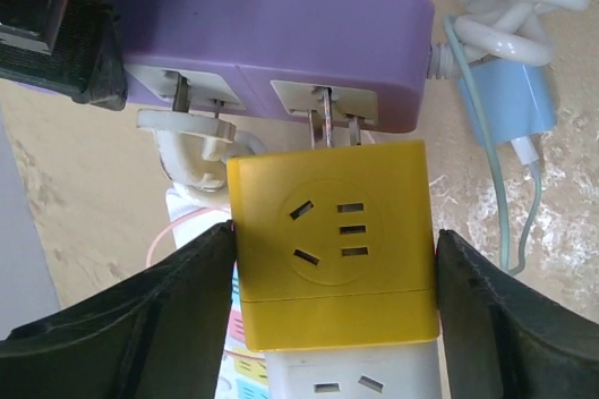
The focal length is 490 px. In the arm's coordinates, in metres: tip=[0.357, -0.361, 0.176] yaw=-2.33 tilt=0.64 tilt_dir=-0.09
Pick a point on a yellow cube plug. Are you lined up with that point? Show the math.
Yellow cube plug: at (336, 244)
Where the gripper would land if lowered vertically: (337, 235)
Offset right in the image ~ 0.008 m
Offset up in the image ~ 0.008 m
Image right, in the arm's axes = (cos(yaw), sin(yaw)) = (cos(-2.33), sin(-2.33)) = (-0.688, -0.725)
Image up, in the arm's axes = (-sin(yaw), cos(yaw)) = (0.725, -0.688)
Move = offset right * image right + offset up * image up = 0.008 * (-0.688, -0.725) + 0.008 * (0.725, -0.688) = (0.000, -0.011) m
Target = tip + move = (0.357, -0.361) + (0.000, -0.011) = (0.357, -0.372) m
Length of the move = sqrt(0.000**2 + (-0.011)**2) = 0.011 m
Lined up (within 0.02 m)? 0.011 < 0.02, so yes
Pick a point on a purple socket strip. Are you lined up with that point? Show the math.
Purple socket strip: at (272, 39)
Where the gripper would land if lowered vertically: (337, 235)
Offset right in the image ~ -0.023 m
Offset up in the image ~ 0.057 m
Image right, in the arm's axes = (cos(yaw), sin(yaw)) = (cos(-2.33), sin(-2.33)) = (-0.688, -0.725)
Image up, in the arm's axes = (-sin(yaw), cos(yaw)) = (0.725, -0.688)
Move = offset right * image right + offset up * image up = -0.023 * (-0.688, -0.725) + 0.057 * (0.725, -0.688) = (0.057, -0.023) m
Target = tip + move = (0.357, -0.361) + (0.057, -0.023) = (0.414, -0.384) m
Length of the move = sqrt(0.057**2 + (-0.023)**2) = 0.061 m
Lined up (within 0.02 m)? 0.061 >= 0.02, so no
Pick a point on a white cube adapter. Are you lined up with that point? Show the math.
White cube adapter: at (364, 390)
Where the gripper would land if lowered vertically: (337, 235)
Offset right in the image ~ 0.017 m
Offset up in the image ~ -0.037 m
Image right, in the arm's axes = (cos(yaw), sin(yaw)) = (cos(-2.33), sin(-2.33)) = (-0.688, -0.725)
Image up, in the arm's axes = (-sin(yaw), cos(yaw)) = (0.725, -0.688)
Move = offset right * image right + offset up * image up = 0.017 * (-0.688, -0.725) + (-0.037) * (0.725, -0.688) = (-0.039, 0.013) m
Target = tip + move = (0.357, -0.361) + (-0.039, 0.013) = (0.318, -0.348) m
Length of the move = sqrt((-0.039)**2 + 0.013**2) = 0.041 m
Lined up (within 0.02 m)? 0.041 >= 0.02, so no
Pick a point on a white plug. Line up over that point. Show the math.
White plug: at (199, 141)
Where the gripper would land if lowered vertically: (337, 235)
Offset right in the image ~ -0.052 m
Offset up in the image ~ 0.023 m
Image right, in the arm's axes = (cos(yaw), sin(yaw)) = (cos(-2.33), sin(-2.33)) = (-0.688, -0.725)
Image up, in the arm's axes = (-sin(yaw), cos(yaw)) = (0.725, -0.688)
Move = offset right * image right + offset up * image up = -0.052 * (-0.688, -0.725) + 0.023 * (0.725, -0.688) = (0.052, 0.022) m
Target = tip + move = (0.357, -0.361) + (0.052, 0.022) = (0.409, -0.339) m
Length of the move = sqrt(0.052**2 + 0.022**2) = 0.056 m
Lined up before the move (within 0.02 m)? 0.056 >= 0.02, so no
